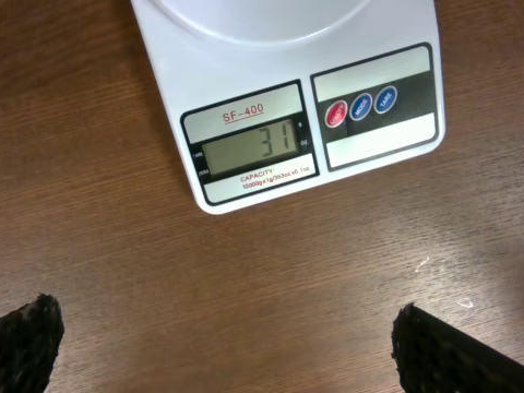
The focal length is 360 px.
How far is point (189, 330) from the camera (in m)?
0.24
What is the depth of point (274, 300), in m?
0.24
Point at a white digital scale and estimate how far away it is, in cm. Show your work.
Location: (300, 80)
Endpoints: (165, 106), (443, 106)
Size in the image = 443 - 165 = 278 px
Actual size ~ 15.7 cm
Distance from the camera = focal length * actual size / size in the image = 360 * 15.7 / 278 = 20.3 cm
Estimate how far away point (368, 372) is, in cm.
25.3
